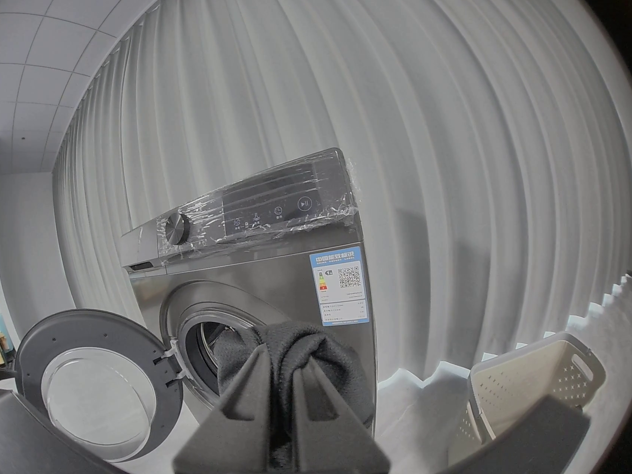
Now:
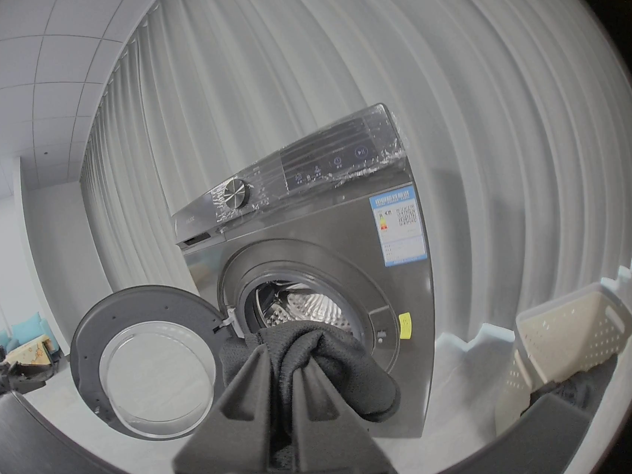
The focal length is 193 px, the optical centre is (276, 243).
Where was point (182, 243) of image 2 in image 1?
[128, 267]
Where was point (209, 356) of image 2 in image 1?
[148, 387]
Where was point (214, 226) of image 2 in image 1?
[156, 258]
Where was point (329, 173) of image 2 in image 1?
[268, 223]
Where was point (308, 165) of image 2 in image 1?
[248, 211]
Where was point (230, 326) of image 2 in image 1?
[172, 357]
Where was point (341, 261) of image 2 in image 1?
[278, 314]
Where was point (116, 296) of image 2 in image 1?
[57, 317]
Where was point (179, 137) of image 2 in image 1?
[149, 147]
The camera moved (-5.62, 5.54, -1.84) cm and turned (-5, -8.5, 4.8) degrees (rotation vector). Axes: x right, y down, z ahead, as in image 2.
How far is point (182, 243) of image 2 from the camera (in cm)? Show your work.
Same point in image 1: (128, 267)
Lens distortion: too large to triangulate
Depth ≈ 53.4 cm
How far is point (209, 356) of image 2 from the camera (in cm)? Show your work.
Same point in image 1: (148, 387)
Lens distortion: too large to triangulate
Depth ≈ 46.2 cm
